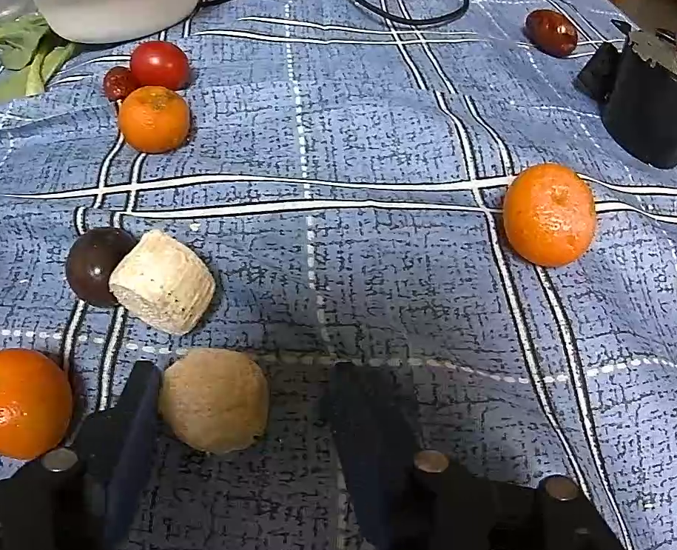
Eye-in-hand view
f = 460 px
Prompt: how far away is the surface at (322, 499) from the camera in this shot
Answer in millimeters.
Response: Its depth is about 111 millimeters.

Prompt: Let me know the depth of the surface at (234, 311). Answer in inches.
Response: Looks like 5.6 inches.

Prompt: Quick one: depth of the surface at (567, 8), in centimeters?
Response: Estimated at 31.1 centimeters.

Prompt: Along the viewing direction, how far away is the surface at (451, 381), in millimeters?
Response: I'd say 124 millimeters.

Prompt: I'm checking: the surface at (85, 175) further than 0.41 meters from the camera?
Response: Nope.

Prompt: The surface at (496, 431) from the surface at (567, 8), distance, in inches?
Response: That's roughly 14.5 inches.

